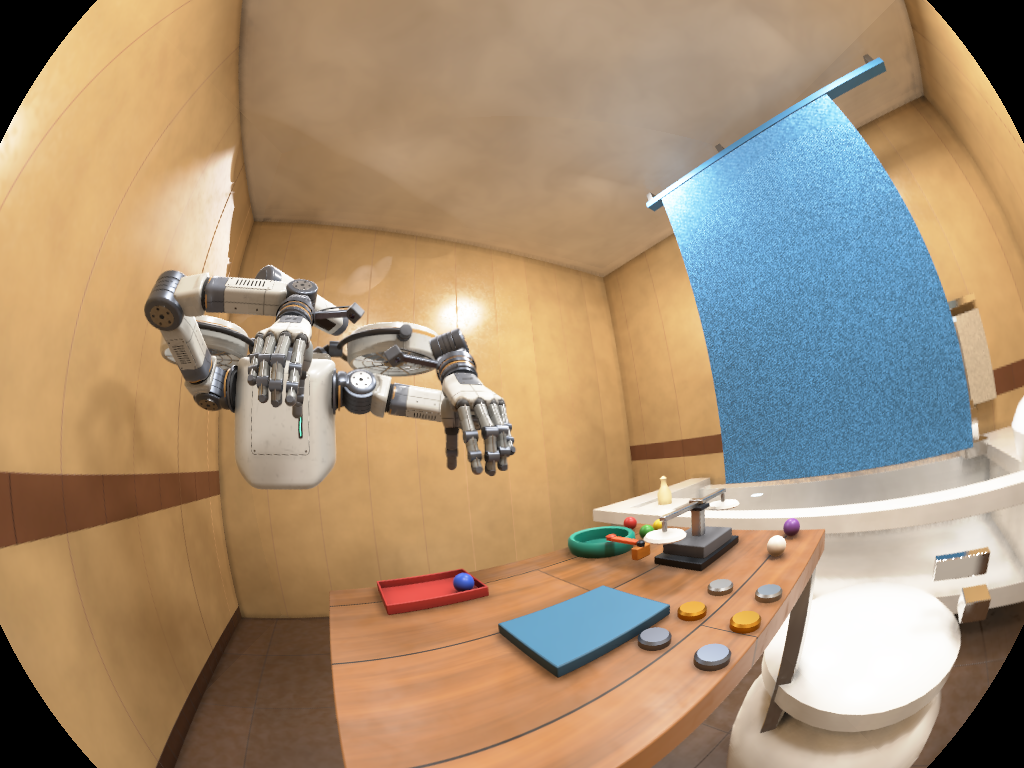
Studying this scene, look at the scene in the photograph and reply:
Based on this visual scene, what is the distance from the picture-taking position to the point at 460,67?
3.510ft

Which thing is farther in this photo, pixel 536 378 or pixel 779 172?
pixel 536 378

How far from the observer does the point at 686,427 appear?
2.456m

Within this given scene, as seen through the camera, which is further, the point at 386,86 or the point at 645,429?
the point at 645,429

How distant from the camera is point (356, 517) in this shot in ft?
5.852

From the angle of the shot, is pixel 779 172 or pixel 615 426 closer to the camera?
pixel 779 172

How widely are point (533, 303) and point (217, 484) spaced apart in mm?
2640

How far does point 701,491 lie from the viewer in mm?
2092

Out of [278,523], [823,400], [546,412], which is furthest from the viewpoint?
[546,412]

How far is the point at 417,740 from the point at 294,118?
2.145 m

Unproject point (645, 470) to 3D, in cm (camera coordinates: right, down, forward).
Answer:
(118.4, 76.7, 280.1)

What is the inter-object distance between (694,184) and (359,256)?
2.187 metres

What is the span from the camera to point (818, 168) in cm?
83.7

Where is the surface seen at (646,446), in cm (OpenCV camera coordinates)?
(118.3, 55.0, 280.8)

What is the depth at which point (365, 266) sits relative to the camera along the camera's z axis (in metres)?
2.136

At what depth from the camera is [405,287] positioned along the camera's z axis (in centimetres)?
225.6

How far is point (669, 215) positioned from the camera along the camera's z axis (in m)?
1.633

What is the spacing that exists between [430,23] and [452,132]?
67.9 centimetres

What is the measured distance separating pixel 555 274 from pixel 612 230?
68.7cm

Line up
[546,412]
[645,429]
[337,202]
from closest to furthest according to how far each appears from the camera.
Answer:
[337,202] < [546,412] < [645,429]

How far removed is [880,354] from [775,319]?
20.19 inches

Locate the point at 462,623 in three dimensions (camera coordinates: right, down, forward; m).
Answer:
(-0.053, 0.255, 0.298)

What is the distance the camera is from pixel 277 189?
5.115 ft
